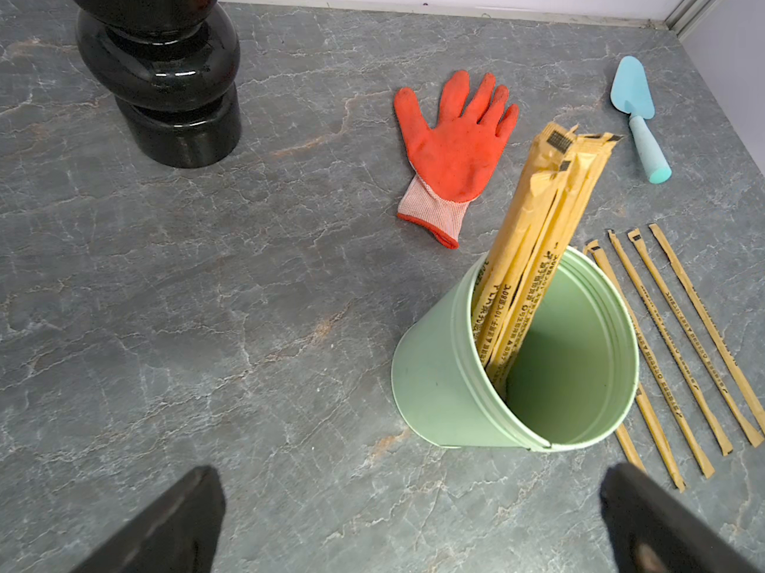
> Pushing a blind up over this picture from the bottom, which disappears first: the red glove or the mint-green cup?
The mint-green cup
> If you push the mint-green cup toward the centre of the photo, on which side of it are you, right or left?
Right
> Would it be wrong to deny that the red glove is to the right of the mint-green cup, from the camera's perspective?
No
> Measuring distance in pixels from the image's bottom edge, which of the mint-green cup or the red glove is closer?
The mint-green cup
